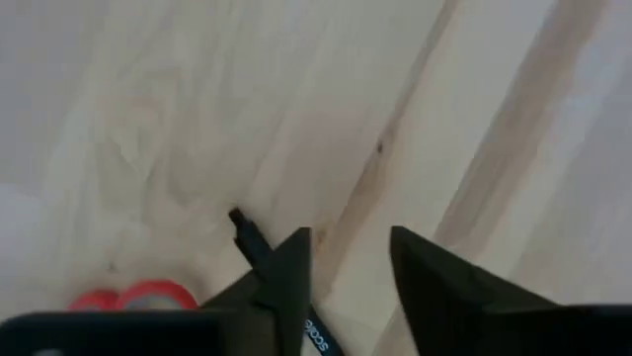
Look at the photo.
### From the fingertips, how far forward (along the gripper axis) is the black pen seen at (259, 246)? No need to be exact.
37 millimetres

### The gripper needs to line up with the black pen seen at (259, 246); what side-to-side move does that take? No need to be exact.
left 39 millimetres

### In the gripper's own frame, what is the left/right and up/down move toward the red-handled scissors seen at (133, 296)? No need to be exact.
left 98 millimetres / down 48 millimetres

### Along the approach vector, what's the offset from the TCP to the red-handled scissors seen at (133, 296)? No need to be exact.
27 millimetres

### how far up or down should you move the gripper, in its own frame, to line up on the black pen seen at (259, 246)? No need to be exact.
down 27 millimetres

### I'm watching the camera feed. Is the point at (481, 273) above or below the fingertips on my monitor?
below

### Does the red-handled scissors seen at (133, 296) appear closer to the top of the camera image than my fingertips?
no

